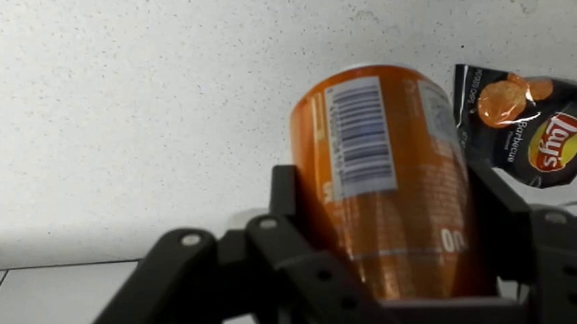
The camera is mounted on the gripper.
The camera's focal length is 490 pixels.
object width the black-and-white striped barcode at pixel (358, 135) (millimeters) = 18
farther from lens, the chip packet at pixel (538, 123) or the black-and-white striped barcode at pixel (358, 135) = chip packet
